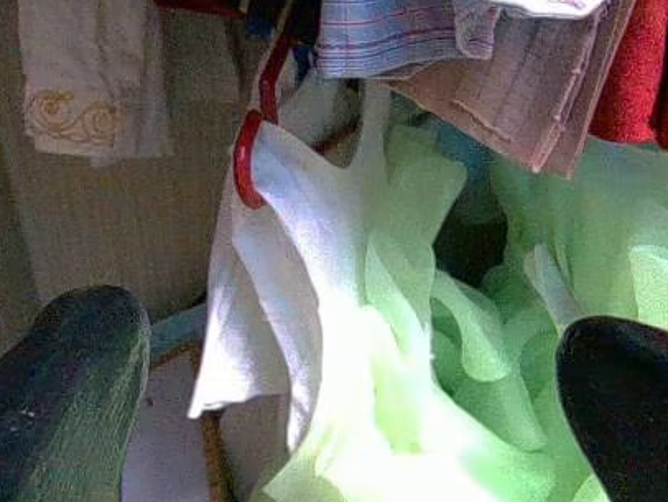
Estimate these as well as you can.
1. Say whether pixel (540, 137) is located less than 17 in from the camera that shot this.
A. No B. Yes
B
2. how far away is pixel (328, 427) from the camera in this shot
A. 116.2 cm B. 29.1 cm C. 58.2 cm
B
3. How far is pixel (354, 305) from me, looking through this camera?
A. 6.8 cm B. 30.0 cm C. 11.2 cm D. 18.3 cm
B
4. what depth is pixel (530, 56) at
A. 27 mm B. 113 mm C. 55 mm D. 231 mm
D
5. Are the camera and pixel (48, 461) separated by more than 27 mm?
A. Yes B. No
A
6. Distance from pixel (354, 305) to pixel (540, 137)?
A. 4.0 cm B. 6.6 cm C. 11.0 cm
C
